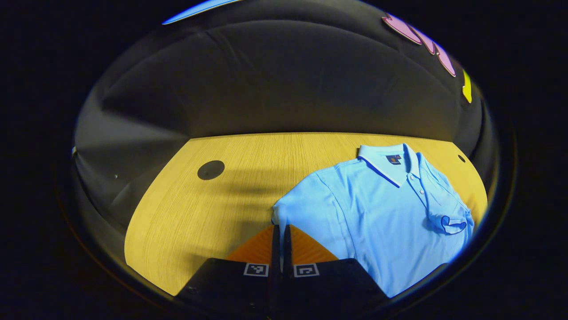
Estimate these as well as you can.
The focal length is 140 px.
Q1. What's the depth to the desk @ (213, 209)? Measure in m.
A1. 0.172

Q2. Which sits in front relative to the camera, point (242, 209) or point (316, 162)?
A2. point (242, 209)

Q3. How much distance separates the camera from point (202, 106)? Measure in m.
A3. 0.231

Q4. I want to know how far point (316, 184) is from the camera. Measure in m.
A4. 0.205

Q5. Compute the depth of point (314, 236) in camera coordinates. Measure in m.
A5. 0.139

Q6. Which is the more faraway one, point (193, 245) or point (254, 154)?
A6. point (254, 154)

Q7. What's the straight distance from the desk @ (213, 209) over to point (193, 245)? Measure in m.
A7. 0.068

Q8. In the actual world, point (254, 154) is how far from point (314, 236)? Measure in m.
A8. 0.195

